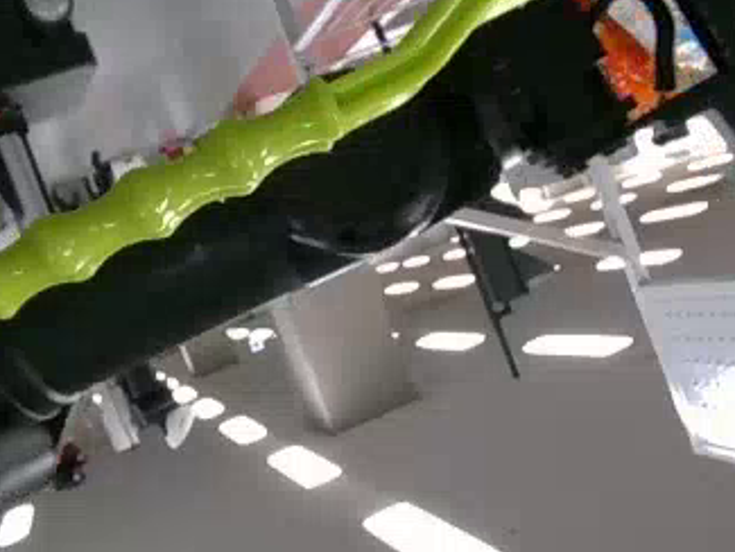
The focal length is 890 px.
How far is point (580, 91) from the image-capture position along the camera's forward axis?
0.390 metres

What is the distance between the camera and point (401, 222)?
374mm

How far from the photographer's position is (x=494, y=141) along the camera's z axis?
1.299 ft

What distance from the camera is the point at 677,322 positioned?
35.75 inches

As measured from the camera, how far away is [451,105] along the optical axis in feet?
1.295

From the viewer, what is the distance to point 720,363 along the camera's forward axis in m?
0.868
